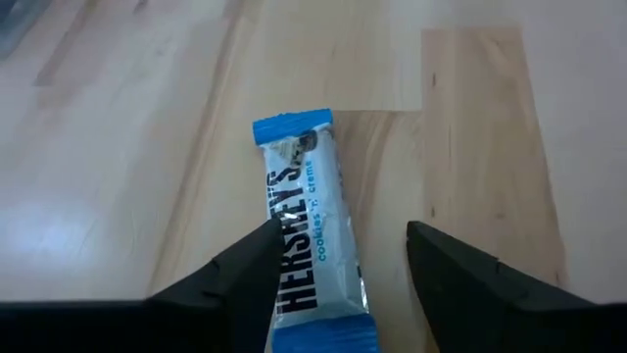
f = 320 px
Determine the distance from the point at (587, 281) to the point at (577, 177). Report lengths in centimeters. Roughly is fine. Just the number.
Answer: 3
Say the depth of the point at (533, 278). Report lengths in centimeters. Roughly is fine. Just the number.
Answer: 7
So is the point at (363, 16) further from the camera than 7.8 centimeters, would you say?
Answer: Yep
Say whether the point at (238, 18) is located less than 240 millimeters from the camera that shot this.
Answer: Yep
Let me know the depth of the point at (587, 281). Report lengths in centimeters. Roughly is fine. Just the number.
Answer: 9
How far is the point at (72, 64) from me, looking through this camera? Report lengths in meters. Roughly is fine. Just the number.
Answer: 0.18
